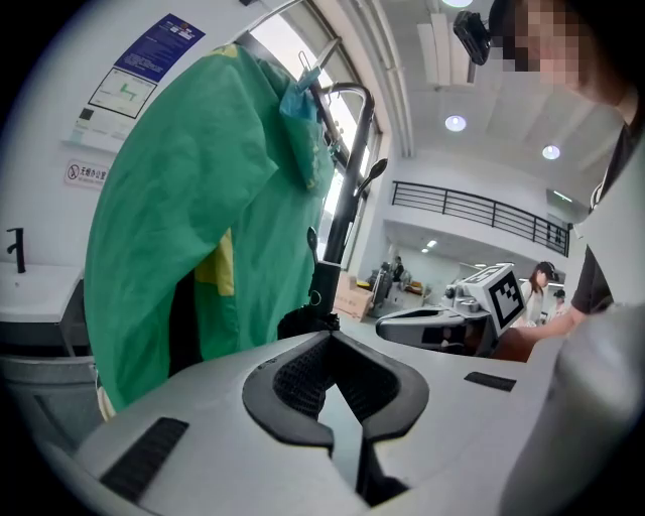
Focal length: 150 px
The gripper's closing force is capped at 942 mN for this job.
- I need to know which is nearer the camera, point (376, 196) or the point @ (317, 291).
= point @ (317, 291)
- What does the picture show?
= A wide-angle view past a black-tipped gripper shows a green garment hanging from a black rack by a window, with people in a bright indoor space behind.
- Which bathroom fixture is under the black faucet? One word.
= Sink
- I want the one farther from the camera, point (364, 251) or point (331, 288).
= point (364, 251)
- does point (380, 151) sit further than 26 ft away from the lens
Write 1 for yes and 0 for no.
= 0
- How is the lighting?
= Bright, with daylight and ceiling lights
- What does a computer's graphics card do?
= It processes and renders images for display on a screen.
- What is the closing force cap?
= 942 mN
